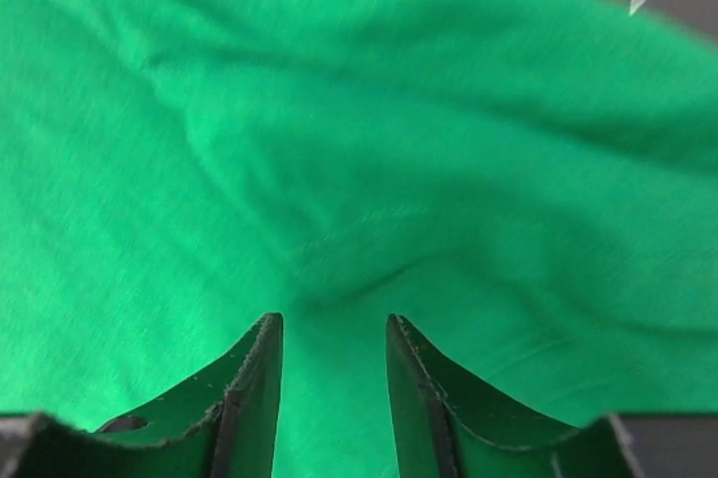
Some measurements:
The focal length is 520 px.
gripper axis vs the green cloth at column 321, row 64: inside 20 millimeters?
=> no
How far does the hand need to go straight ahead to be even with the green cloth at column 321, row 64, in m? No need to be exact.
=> It's 0.04 meters.
